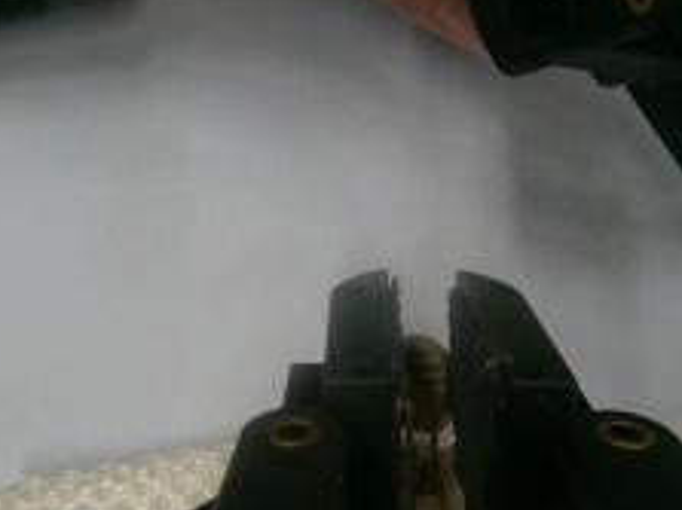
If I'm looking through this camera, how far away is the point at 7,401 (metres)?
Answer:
The point at 7,401 sits about 0.131 metres away.
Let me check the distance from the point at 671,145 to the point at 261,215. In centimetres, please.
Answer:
Approximately 8.0 centimetres.
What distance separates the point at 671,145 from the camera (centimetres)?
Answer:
Somewhere near 11.9 centimetres.
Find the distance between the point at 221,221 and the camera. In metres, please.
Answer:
I'd estimate 0.142 metres.
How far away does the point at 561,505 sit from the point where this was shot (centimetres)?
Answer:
Roughly 6.9 centimetres.
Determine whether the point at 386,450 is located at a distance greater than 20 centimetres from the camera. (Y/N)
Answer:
N
